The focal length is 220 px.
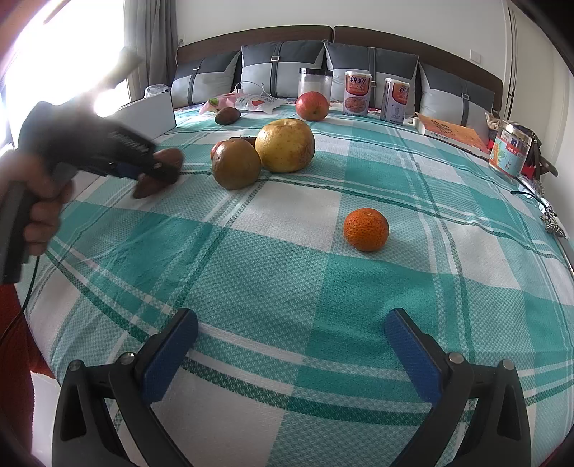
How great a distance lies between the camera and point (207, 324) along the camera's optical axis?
10.7 centimetres

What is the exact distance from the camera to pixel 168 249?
144 mm

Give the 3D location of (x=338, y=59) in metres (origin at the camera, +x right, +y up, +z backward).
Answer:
(0.283, 1.092, -0.921)

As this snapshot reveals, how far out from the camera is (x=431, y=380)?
0.182 feet

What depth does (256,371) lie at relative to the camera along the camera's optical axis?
9.0 cm

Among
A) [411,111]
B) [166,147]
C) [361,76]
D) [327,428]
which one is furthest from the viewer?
[411,111]

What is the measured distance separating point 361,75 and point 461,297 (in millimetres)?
512

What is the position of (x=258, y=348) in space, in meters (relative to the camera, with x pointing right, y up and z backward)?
(-0.015, -0.049, -0.099)

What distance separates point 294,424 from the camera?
0.07 meters

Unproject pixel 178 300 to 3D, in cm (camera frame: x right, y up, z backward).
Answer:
(-6.5, -3.1, -11.5)

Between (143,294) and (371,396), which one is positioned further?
(143,294)

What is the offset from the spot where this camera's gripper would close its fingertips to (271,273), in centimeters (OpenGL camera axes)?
(-1.2, 2.1, -0.2)

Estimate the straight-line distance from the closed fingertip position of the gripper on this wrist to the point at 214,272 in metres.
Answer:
0.05

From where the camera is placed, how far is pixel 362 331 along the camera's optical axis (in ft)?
0.34

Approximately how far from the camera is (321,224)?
0.538ft

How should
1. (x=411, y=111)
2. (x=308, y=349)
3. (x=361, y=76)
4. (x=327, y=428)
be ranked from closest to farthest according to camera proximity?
1. (x=327, y=428)
2. (x=308, y=349)
3. (x=361, y=76)
4. (x=411, y=111)

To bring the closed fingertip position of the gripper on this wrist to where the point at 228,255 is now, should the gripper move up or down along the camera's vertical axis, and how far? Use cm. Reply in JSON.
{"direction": "up", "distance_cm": 3.1}

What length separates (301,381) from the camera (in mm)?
87

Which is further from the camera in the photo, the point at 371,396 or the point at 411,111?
the point at 411,111

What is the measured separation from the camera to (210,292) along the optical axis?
0.12 m

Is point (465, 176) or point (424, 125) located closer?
point (465, 176)

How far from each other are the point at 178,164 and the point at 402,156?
0.999 ft

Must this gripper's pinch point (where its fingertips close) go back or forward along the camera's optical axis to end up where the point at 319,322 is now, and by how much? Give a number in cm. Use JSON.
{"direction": "back", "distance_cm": 2.1}

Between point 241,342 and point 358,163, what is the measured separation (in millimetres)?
234

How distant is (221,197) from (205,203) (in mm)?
16

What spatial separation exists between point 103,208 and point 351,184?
28.7cm

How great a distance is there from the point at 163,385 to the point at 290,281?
0.09 m
